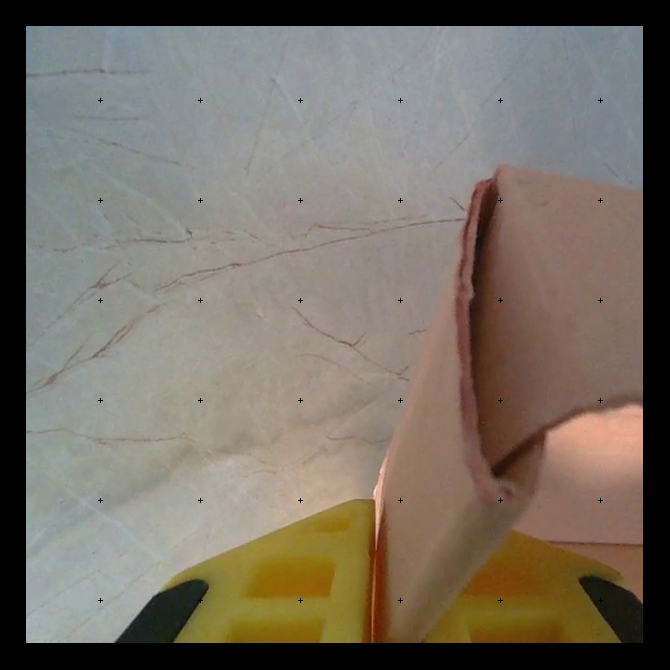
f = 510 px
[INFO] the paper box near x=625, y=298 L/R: right
